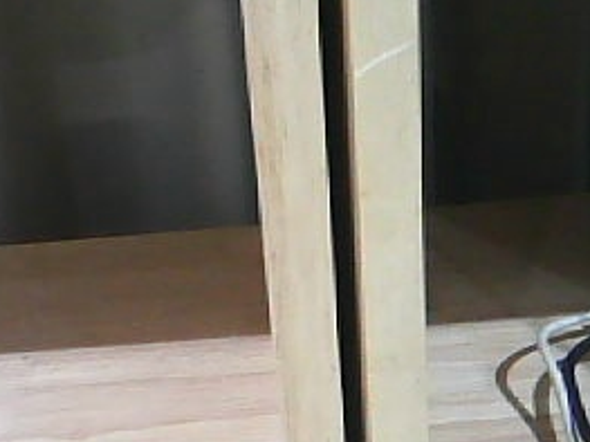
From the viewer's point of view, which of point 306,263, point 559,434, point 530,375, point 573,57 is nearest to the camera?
point 306,263

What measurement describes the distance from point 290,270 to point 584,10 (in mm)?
415

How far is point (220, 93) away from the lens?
67.0cm

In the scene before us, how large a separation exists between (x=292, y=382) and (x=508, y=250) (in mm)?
288

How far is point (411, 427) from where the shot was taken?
1.039 ft

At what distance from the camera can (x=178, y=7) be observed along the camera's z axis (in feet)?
2.138

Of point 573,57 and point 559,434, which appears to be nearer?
point 559,434

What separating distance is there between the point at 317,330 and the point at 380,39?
0.078m

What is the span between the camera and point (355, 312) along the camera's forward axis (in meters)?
0.313

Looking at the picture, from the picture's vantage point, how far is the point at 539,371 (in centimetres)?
45.8

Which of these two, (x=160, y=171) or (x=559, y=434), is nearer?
(x=559, y=434)

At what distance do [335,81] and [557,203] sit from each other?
14.22 inches

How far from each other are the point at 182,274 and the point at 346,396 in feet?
0.805

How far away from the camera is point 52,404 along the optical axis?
0.452m

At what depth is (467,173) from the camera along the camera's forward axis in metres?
0.683

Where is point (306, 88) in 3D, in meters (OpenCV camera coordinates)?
(0.003, -0.032, 0.274)

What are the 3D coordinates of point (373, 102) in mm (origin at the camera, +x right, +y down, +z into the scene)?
(19, -29, 279)

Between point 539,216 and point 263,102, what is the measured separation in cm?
35.7

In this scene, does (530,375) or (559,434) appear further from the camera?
(530,375)

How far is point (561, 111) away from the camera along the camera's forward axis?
0.672m

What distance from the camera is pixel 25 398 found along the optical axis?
46.0 cm

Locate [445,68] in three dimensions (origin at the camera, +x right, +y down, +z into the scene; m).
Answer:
(0.087, -0.088, 0.662)

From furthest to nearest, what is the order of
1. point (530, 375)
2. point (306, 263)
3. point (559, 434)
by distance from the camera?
point (530, 375)
point (559, 434)
point (306, 263)
